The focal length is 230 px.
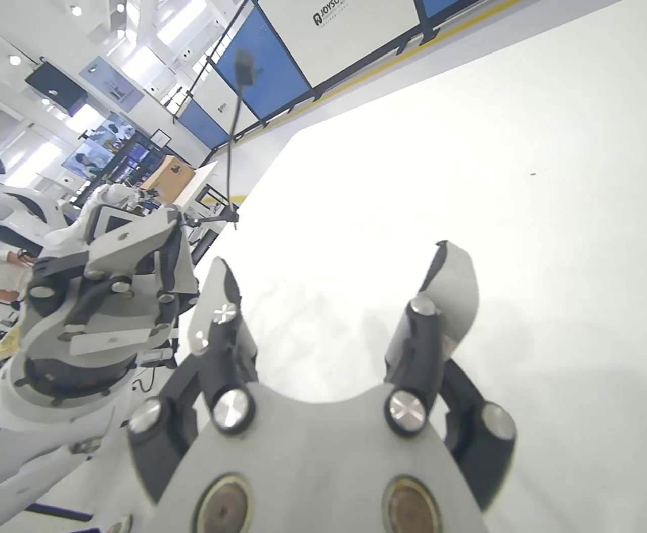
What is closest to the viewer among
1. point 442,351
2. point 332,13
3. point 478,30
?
point 442,351

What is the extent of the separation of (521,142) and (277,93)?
11.683ft

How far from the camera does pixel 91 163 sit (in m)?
3.372

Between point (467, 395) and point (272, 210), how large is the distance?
0.438m

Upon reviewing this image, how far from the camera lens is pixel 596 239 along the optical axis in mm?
146

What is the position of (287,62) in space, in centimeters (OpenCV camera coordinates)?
(-60.7, -215.8, 259.3)

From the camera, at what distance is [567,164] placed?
18.0 cm

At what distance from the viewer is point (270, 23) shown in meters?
2.292

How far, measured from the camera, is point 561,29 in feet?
0.845

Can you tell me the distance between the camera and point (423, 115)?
0.327 meters

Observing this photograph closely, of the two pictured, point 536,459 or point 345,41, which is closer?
point 536,459

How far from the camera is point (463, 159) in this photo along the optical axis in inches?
9.64

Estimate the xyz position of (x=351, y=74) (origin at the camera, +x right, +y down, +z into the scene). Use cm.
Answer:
(12.2, -193.1, 247.1)

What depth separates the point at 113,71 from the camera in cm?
343.8

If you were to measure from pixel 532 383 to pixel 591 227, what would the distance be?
0.110 m

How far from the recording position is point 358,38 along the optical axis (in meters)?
2.137

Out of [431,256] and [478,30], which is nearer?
[431,256]

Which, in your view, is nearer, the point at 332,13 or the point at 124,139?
the point at 332,13

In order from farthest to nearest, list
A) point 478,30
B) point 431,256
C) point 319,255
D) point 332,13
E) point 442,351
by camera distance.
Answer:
1. point 332,13
2. point 478,30
3. point 319,255
4. point 431,256
5. point 442,351

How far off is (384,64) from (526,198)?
265.7 cm

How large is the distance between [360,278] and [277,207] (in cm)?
27.4

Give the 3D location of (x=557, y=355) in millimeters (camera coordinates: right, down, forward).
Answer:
(126, 61, 130)

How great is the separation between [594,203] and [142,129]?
211.03 inches
